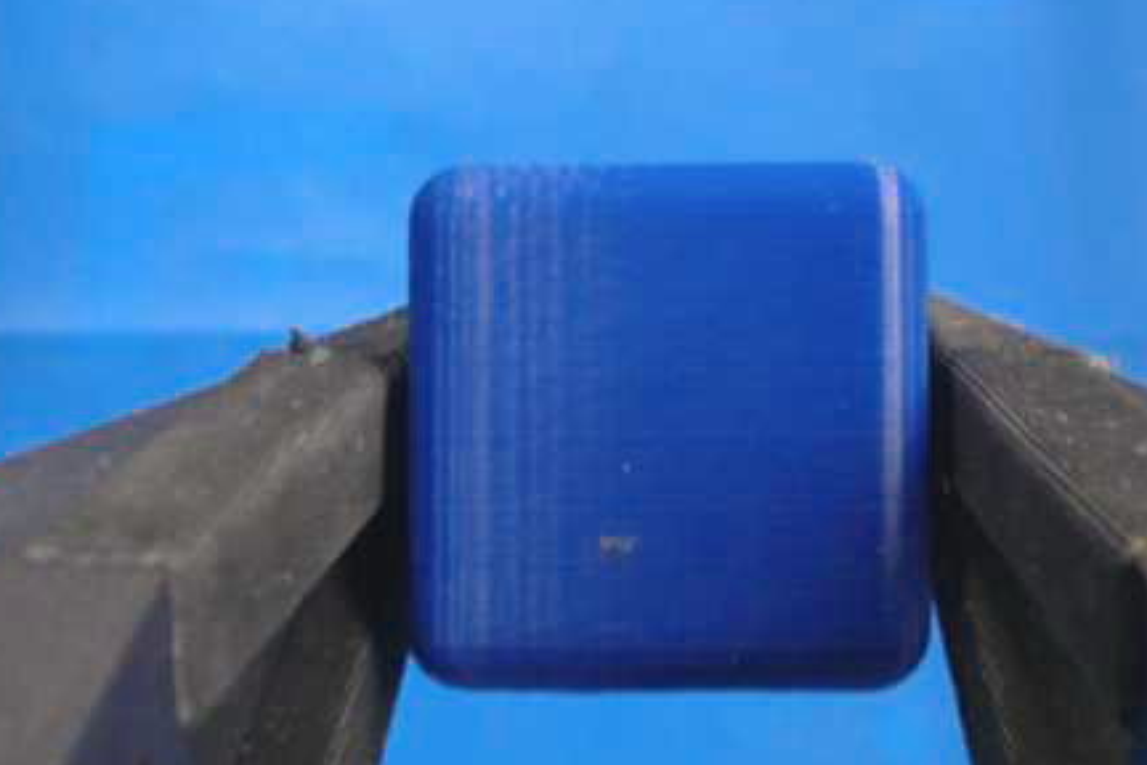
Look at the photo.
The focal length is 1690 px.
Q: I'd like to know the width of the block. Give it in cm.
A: 4.1 cm
